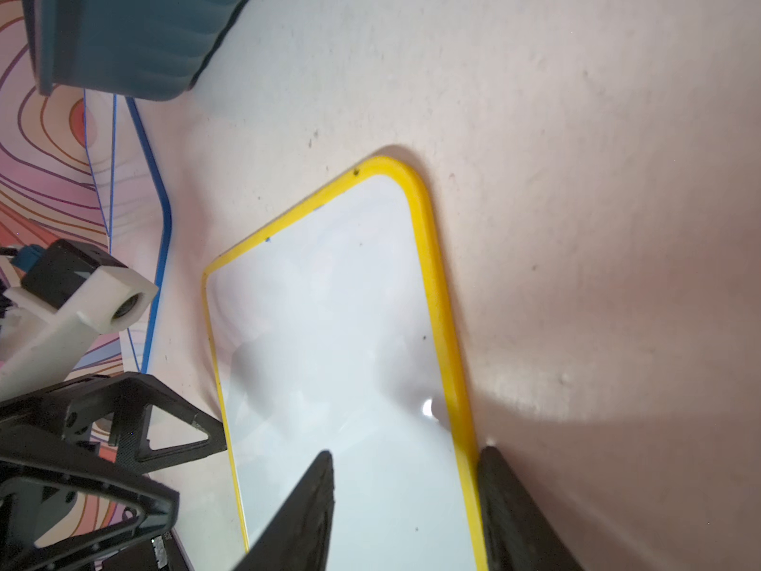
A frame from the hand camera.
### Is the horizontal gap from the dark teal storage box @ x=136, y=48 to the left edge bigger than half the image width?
no

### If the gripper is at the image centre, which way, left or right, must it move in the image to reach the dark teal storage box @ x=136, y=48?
left

